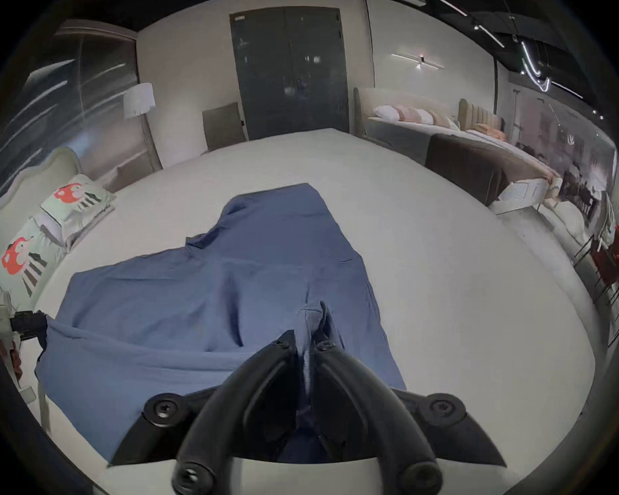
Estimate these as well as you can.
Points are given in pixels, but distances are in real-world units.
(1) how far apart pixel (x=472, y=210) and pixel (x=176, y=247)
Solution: About 531 millimeters apart.
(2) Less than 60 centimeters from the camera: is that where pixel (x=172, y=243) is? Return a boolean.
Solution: true
